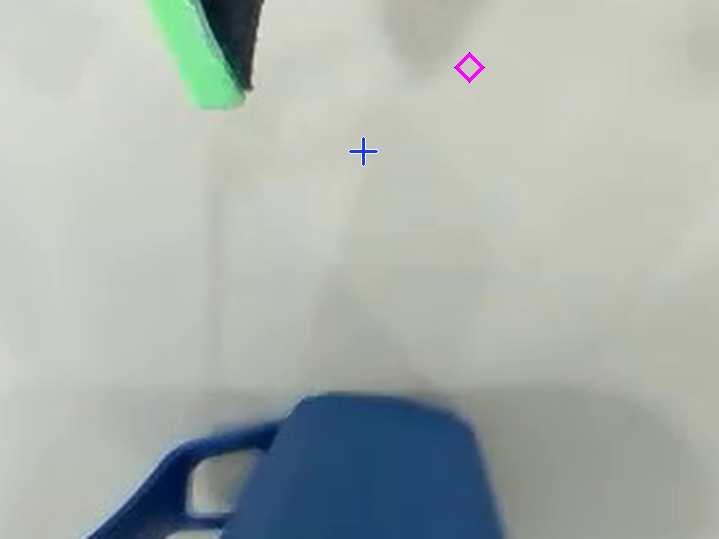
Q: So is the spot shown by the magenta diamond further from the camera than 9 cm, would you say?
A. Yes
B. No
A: A.
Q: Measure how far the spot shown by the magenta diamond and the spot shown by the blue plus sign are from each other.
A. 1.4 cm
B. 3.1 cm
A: B.
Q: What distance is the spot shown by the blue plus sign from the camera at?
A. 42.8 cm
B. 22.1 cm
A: B.
